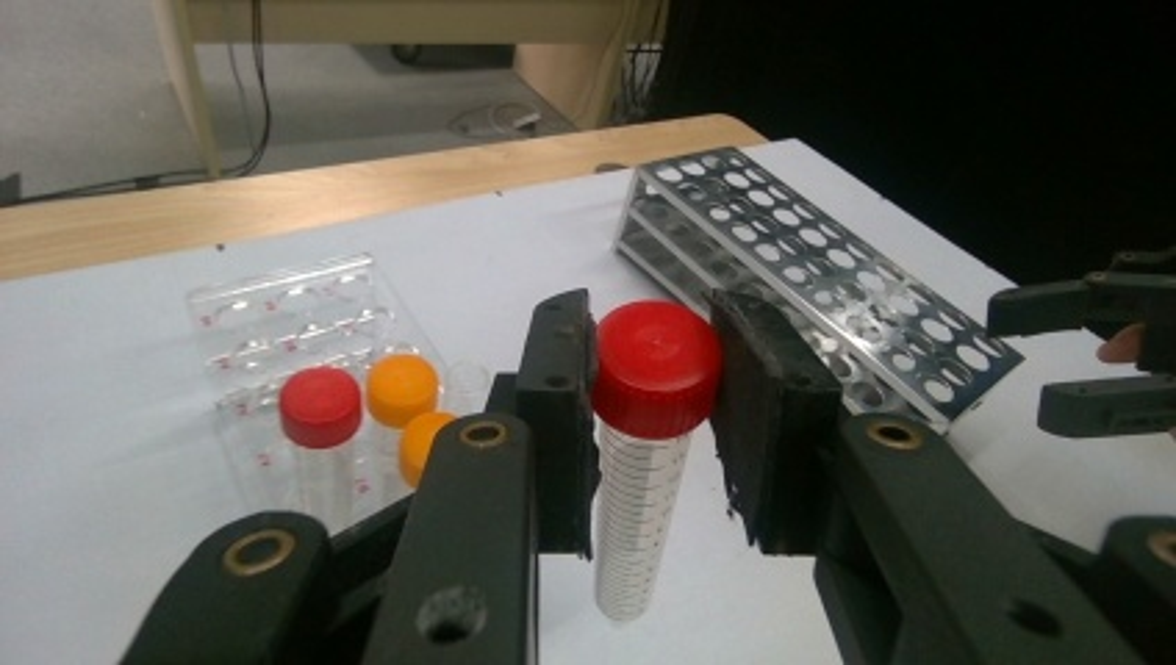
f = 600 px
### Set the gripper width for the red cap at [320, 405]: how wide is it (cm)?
2.0

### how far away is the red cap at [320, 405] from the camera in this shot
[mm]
159

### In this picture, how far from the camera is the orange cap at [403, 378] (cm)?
17.7

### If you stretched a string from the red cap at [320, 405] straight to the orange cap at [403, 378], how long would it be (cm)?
2.6

